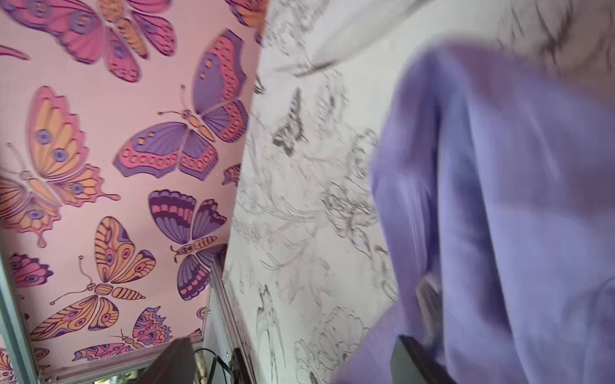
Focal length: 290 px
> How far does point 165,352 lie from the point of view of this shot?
around 8.3 cm
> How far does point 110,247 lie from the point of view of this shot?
around 53.8 cm
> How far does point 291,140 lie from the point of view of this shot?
around 35.8 cm
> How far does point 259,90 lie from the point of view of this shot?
around 43.0 cm
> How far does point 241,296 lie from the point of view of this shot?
around 51.6 cm
